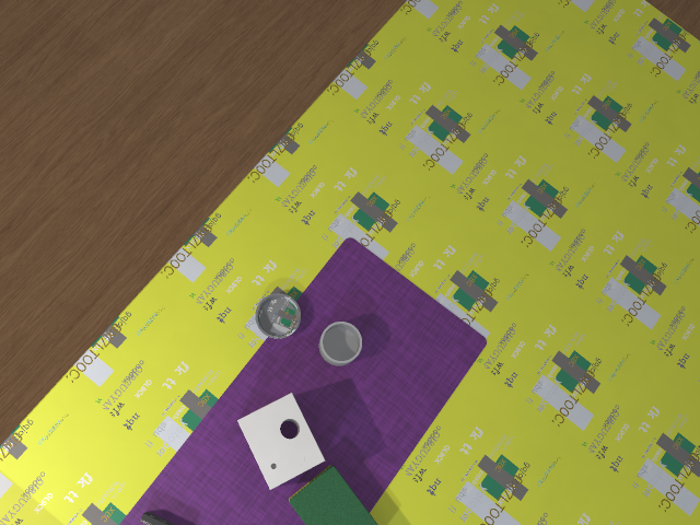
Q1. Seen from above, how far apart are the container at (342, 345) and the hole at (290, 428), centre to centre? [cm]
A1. around 13 centimeters

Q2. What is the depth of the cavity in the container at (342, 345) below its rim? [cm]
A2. around 3 centimeters

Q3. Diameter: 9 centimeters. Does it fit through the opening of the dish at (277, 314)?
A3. no

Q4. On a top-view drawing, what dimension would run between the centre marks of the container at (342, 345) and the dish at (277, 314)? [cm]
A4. around 9 centimeters

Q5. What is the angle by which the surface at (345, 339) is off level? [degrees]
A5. around 0°

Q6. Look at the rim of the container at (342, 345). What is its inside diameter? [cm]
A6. around 5 centimeters

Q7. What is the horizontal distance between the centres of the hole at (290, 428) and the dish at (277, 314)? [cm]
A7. around 16 centimeters

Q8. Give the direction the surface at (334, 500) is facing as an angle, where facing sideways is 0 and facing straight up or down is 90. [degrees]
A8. around 90°

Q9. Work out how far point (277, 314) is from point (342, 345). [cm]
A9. around 10 centimeters

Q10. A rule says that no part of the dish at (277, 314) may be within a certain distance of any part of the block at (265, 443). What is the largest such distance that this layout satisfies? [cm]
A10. around 8 centimeters

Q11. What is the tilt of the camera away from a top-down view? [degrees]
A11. around 15°

